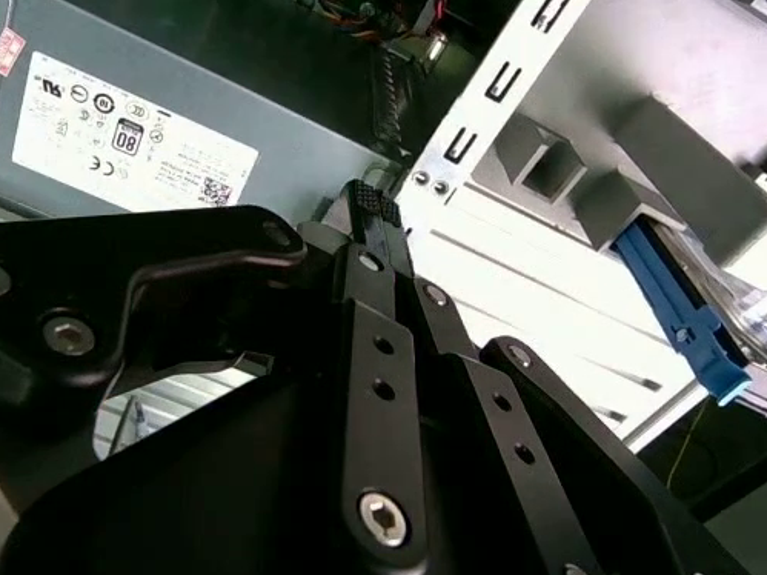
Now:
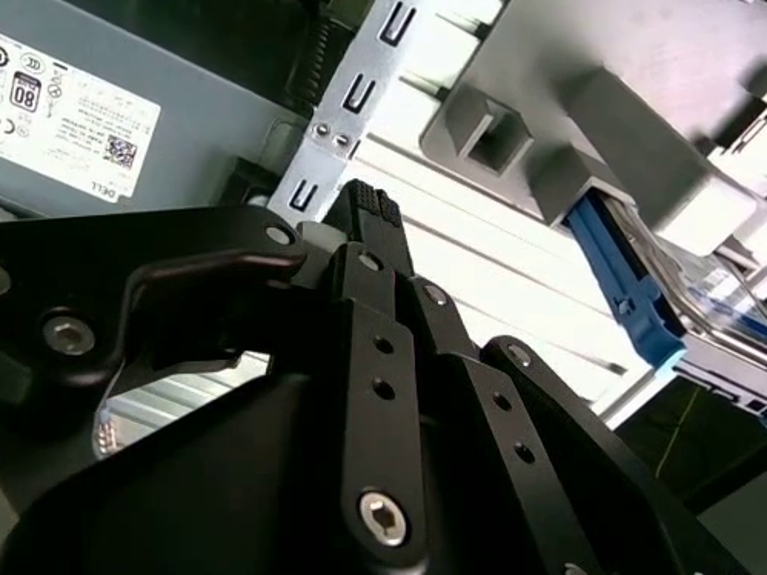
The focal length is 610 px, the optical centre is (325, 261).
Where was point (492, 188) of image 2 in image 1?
[541, 213]
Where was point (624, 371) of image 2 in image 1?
[658, 387]
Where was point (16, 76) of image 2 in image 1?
[119, 122]
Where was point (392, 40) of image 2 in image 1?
[497, 97]
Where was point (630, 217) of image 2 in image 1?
[681, 244]
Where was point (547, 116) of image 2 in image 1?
[597, 143]
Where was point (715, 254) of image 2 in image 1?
hidden
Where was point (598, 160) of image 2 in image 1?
[648, 188]
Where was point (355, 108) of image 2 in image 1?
[455, 158]
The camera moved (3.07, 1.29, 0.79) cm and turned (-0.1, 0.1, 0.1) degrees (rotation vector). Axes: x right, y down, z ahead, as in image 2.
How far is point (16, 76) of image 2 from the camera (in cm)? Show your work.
In image 1: (119, 122)
Lens distortion: small
With the camera's turn undone = (119, 122) rotated by (0.1, -0.1, -0.1) degrees = (117, 121)
Disparity in x = 117 - 16 = 101 px
Pixels from centre = 117 - 325 = -208 px
Depth = (focal length * move right - pixels from centre * move ahead) / disparity = (610 * 3.07 - (-208) * 0.79) / 101 = (1872.7 - (-164.32)) / 101 = 2037.02 / 101 = 20.2 cm
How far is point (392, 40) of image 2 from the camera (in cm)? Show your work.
In image 1: (497, 97)
Lens distortion: small
With the camera's turn undone = (497, 97) rotated by (0.1, -0.1, -0.1) degrees = (496, 96)
Disparity in x = 496 - 392 = 104 px
Pixels from centre = 496 - 325 = 171 px
Depth = (focal length * move right - pixels from centre * move ahead) / disparity = (610 * 3.07 - 171 * 0.79) / 104 = (1872.7 - 135.09) / 104 = 1737.61 / 104 = 16.7 cm
